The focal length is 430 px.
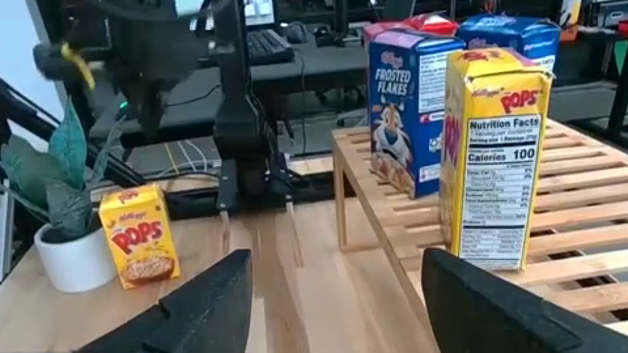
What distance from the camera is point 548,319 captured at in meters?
0.068

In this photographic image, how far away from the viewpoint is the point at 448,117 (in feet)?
0.878

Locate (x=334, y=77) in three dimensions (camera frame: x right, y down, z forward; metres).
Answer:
(0.049, -0.241, 1.053)

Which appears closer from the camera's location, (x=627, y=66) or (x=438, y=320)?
(x=438, y=320)

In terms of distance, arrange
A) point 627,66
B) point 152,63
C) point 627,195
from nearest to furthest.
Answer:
point 627,195 → point 152,63 → point 627,66

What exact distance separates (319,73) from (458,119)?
842mm

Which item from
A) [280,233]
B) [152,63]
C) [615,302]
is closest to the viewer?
[615,302]

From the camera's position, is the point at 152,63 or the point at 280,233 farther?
the point at 280,233

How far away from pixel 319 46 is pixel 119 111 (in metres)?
0.613

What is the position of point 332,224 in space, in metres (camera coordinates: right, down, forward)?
(0.029, 0.073, 0.651)

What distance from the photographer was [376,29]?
0.405 metres

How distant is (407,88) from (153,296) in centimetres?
40.0

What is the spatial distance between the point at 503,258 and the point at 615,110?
3392 millimetres

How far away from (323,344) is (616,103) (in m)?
3.336

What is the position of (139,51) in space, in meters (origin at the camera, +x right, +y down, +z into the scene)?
(-0.155, -0.111, 0.377)

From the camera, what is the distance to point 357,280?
1.728ft

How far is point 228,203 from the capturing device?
2.253 ft

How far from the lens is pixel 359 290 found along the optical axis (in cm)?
50.9

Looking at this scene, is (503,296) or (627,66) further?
(627,66)

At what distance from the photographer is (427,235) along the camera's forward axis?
305 millimetres

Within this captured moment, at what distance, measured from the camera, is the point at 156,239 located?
527 mm

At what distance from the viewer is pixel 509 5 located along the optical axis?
219.3cm

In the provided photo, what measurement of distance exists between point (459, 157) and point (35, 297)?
563 mm
